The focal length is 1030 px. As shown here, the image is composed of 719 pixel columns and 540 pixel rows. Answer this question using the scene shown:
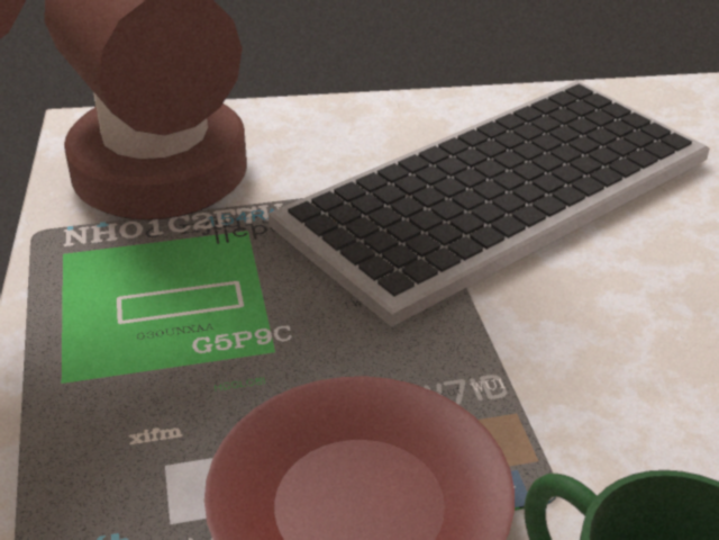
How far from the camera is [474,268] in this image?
2.105 ft

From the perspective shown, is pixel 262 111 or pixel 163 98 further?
pixel 262 111

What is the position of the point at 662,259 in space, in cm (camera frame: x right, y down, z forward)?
(19.8, -0.7, 67.5)

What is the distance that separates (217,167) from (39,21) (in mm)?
1893

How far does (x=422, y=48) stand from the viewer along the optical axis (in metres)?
2.298

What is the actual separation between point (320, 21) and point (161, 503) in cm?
201.5

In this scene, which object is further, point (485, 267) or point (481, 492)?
point (485, 267)

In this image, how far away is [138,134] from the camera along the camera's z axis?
0.688 m

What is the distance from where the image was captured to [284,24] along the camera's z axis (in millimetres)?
2396

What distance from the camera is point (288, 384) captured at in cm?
58.0

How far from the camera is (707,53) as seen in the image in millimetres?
2283

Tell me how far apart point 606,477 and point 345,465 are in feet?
0.441

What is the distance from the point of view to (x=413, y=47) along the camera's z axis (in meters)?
2.303

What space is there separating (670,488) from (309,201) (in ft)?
1.138

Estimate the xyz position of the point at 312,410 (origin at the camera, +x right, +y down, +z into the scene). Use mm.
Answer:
(-25, 74, 547)

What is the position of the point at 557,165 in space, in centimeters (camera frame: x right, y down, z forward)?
(14.0, -7.3, 72.8)

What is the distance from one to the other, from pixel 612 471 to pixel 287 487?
168 mm

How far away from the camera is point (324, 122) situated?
0.812 metres

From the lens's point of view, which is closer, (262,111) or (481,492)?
(481,492)

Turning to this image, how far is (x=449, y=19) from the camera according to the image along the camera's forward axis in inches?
95.14

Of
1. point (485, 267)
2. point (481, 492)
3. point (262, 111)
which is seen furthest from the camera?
point (262, 111)

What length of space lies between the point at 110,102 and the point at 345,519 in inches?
11.86

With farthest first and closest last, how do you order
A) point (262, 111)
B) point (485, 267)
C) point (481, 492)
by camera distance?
point (262, 111), point (485, 267), point (481, 492)
